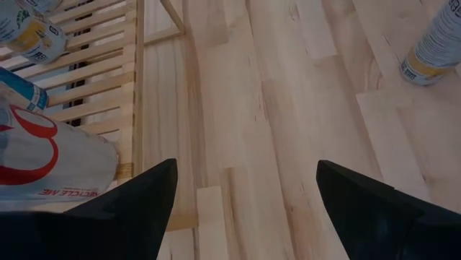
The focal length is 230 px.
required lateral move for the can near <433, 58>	right
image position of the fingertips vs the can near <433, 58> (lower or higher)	lower
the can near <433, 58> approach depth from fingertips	20.9 cm
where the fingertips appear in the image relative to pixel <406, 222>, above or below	above
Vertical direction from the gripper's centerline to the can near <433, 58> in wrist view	up
